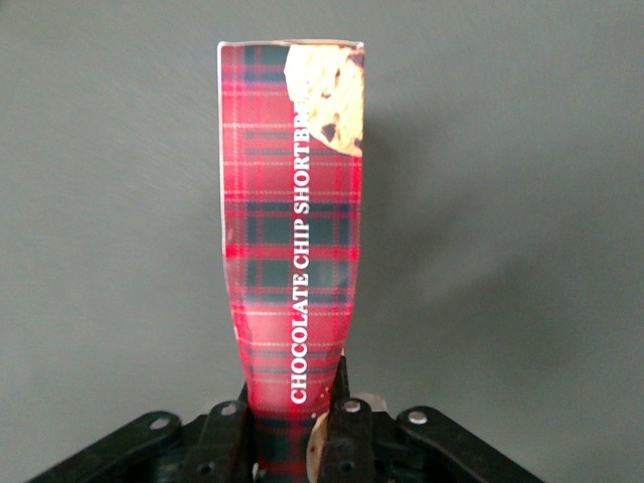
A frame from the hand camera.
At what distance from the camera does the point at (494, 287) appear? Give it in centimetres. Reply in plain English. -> Looks like 20 cm.
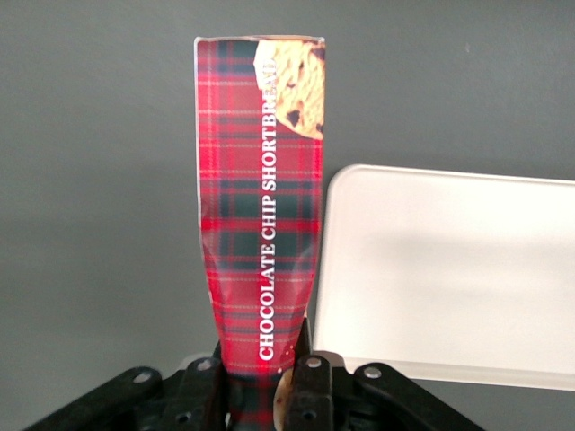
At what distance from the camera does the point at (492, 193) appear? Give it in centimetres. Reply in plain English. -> Looks like 40 cm.
